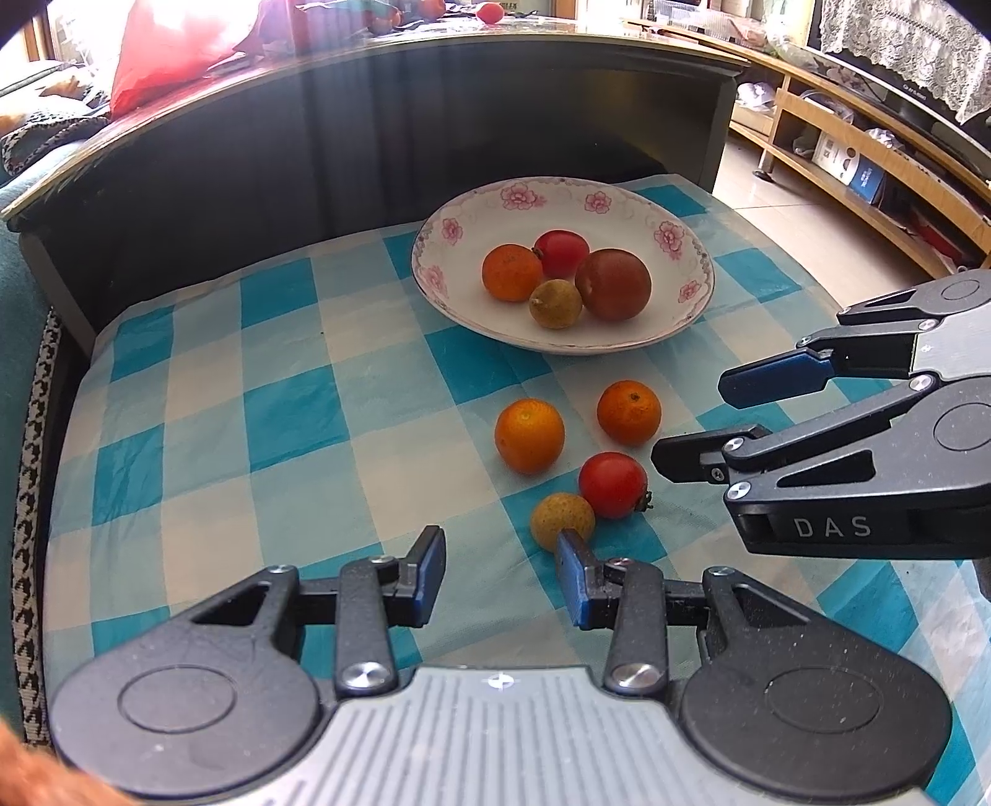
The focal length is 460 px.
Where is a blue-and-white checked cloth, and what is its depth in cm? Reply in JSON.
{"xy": [294, 410], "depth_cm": 22.8}
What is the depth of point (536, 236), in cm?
30.1
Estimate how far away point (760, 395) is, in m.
0.173
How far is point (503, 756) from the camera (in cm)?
4.3
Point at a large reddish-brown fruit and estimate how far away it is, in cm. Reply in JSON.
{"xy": [611, 278], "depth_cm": 23.0}
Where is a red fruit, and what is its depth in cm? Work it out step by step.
Pixel: (611, 480)
Opposite edges: (579, 492), (647, 477)
Apparent size = sqrt((647 - 579)^2 + (492 - 477)^2) = 70 px
True size: about 2.9 cm
Distance = focal length * true size / apparent size = 460 * 2.9 / 70 = 19.1 cm
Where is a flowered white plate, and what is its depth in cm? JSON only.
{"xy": [514, 211], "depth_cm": 30.7}
